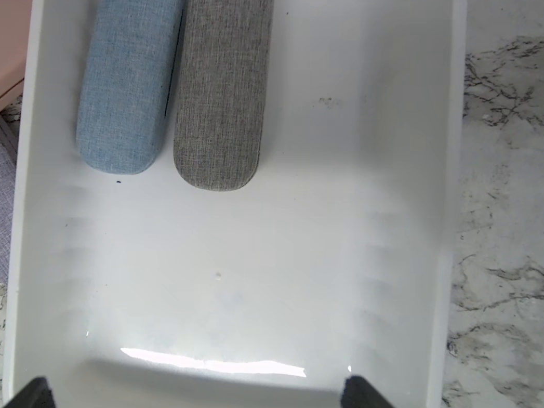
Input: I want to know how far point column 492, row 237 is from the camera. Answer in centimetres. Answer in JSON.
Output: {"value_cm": 29.2}
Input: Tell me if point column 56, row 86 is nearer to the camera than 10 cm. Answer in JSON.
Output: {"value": false}
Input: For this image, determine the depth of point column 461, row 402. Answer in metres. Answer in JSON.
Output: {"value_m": 0.286}
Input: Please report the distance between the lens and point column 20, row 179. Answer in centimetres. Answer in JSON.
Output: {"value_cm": 18.7}
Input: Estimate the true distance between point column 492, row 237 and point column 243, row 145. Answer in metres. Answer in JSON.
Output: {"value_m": 0.194}
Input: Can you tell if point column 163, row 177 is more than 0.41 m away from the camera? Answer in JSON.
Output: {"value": false}
